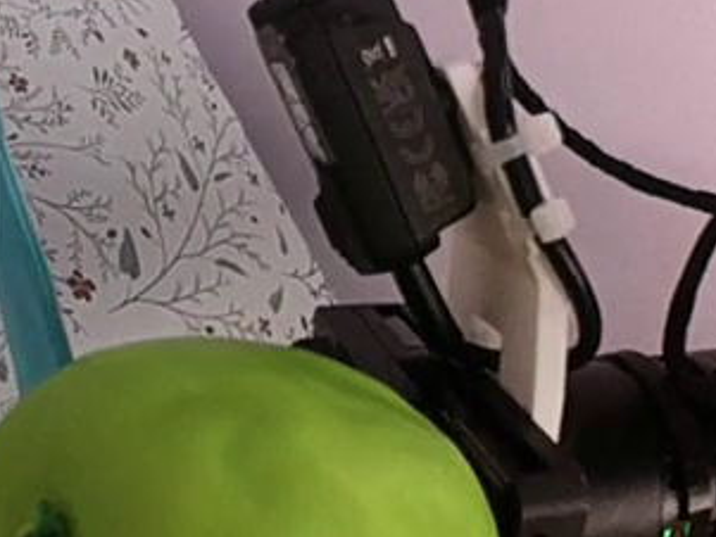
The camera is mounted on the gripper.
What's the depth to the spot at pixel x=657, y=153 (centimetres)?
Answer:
Close to 60.3 centimetres.
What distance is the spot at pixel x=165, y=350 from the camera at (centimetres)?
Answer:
Approximately 9.1 centimetres.
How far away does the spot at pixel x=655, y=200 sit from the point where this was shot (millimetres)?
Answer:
610 millimetres from the camera.
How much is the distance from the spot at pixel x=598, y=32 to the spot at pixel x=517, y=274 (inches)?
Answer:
I get 19.9 inches.
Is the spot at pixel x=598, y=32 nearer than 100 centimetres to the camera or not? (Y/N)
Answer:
Y
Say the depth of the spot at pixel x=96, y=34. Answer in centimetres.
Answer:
Around 51.7 centimetres.
